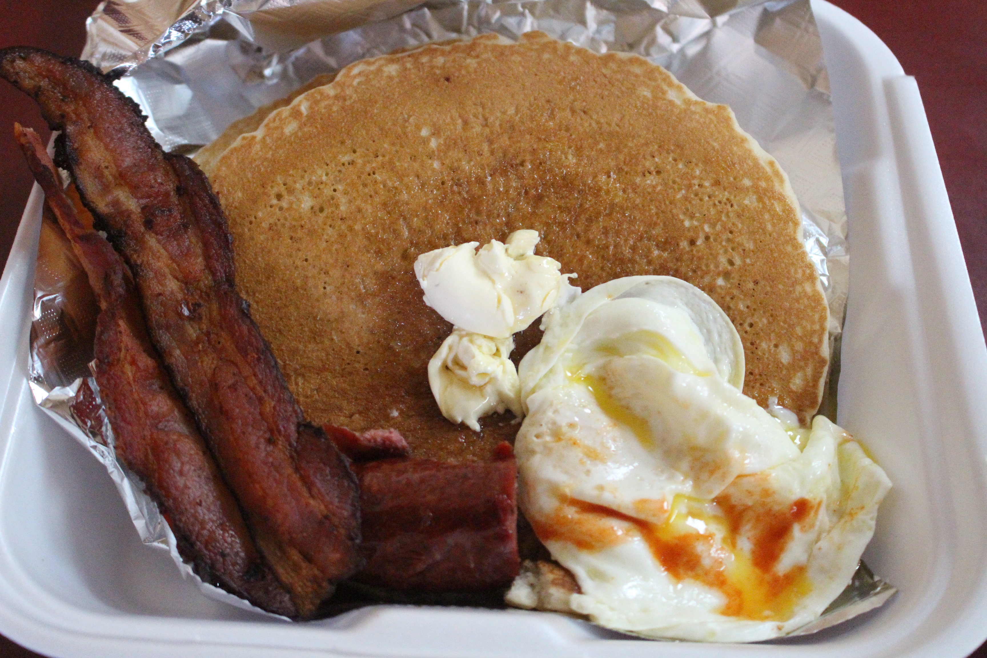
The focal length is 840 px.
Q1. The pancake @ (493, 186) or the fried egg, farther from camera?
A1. pancake

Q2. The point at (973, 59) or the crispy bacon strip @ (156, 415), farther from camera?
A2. point at (973, 59)

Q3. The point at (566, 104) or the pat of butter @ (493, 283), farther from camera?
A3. point at (566, 104)

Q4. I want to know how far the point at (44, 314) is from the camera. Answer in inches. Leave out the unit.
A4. 8.2

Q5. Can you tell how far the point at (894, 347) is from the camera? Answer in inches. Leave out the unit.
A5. 8.5

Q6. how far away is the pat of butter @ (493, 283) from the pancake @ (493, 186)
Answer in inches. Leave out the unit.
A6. 1.5

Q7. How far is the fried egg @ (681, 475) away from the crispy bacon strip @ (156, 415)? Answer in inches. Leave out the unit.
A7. 4.8

